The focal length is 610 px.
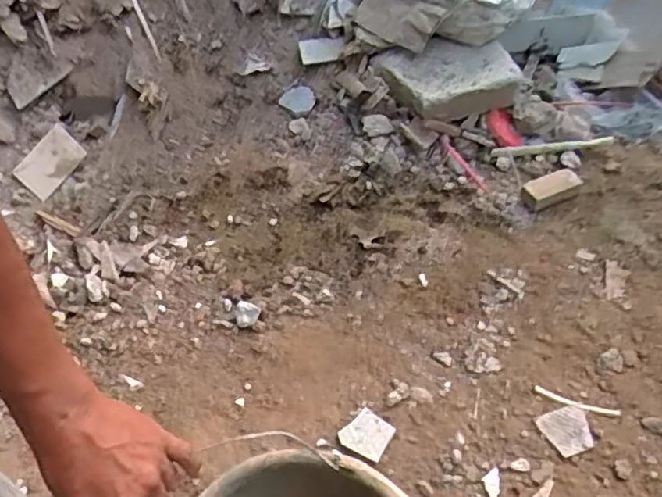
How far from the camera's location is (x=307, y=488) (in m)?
0.791

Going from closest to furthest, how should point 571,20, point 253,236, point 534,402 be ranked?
point 534,402 → point 253,236 → point 571,20

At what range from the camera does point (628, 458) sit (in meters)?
0.880

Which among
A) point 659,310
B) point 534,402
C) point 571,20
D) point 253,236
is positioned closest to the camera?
point 534,402

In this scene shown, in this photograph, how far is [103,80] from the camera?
1.343m

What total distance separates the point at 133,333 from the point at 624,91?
3.726 feet

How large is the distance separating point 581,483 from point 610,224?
523 mm

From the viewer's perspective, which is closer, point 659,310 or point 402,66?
point 659,310

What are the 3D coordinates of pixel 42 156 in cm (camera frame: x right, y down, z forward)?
(-59.8, -19.0, 127.2)

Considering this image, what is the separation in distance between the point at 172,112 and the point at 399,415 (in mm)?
851

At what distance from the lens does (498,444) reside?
2.875 ft

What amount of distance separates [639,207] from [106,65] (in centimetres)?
114.8

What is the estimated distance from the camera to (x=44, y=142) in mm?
1273

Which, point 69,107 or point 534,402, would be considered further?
point 69,107

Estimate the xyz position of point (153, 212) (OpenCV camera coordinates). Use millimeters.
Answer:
(-366, -75, 1266)

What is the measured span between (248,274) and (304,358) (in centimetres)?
22.3

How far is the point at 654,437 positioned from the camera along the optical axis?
90.4cm

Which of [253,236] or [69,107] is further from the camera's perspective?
[69,107]

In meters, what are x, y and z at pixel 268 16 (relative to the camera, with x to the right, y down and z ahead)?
(-0.141, -0.524, 1.390)

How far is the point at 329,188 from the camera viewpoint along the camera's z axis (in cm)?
122.9

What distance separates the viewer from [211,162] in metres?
1.318

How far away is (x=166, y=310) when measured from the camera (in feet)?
3.493

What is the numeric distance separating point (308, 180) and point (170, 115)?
36.3 cm
